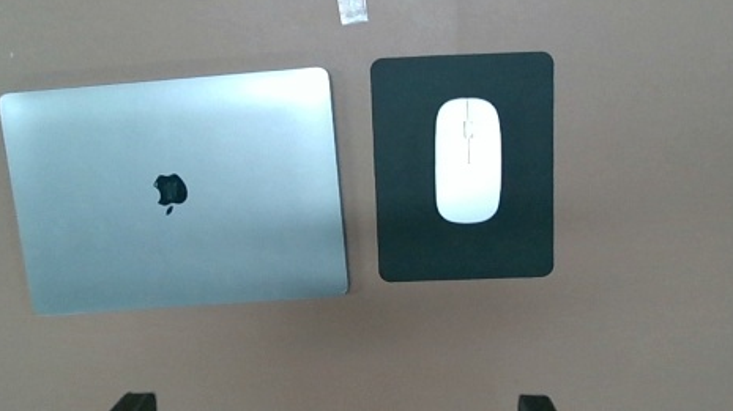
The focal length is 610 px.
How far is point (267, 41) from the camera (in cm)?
54.5
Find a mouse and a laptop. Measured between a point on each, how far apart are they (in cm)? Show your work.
Mouse: at (468, 128), depth ≈ 54.9 cm
Laptop: at (167, 191), depth ≈ 55.7 cm
Offset in the image plane ≈ 27.9 cm
Depth offset = 55.7 - 54.9 = 0.8 cm
Straight-line distance = sqrt(offset in the image plane^2 + depth offset^2) = sqrt(27.9^2 + 0.8^2) = 27.9 cm
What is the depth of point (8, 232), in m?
0.578
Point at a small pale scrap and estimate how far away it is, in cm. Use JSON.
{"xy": [352, 7], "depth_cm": 53.8}
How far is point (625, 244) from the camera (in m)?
0.566
